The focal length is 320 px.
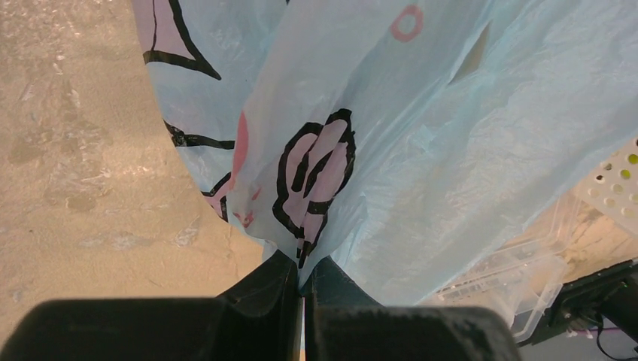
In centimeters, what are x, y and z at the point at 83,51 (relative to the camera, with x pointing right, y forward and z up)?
(-11.4, 15.1, 6.2)

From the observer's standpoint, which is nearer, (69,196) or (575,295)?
(69,196)

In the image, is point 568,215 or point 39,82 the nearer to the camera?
point 39,82

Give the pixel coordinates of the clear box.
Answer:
(518, 280)

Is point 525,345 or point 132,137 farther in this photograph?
point 525,345

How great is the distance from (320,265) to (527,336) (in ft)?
1.54

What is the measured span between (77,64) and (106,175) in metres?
0.06

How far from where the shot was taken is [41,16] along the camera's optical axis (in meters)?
0.14

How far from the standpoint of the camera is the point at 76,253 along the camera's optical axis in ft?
0.66

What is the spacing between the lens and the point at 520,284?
373mm

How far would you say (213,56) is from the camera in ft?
0.52

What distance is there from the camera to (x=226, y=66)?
0.527 feet

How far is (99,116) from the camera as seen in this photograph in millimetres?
167

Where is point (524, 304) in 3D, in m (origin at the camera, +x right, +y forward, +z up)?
(0.246, 0.393, -0.149)

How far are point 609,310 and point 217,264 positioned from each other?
0.54 m

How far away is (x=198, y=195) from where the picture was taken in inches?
8.13

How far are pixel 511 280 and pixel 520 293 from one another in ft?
0.11

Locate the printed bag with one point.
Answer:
[421, 150]

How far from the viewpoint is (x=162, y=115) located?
17.5 centimetres
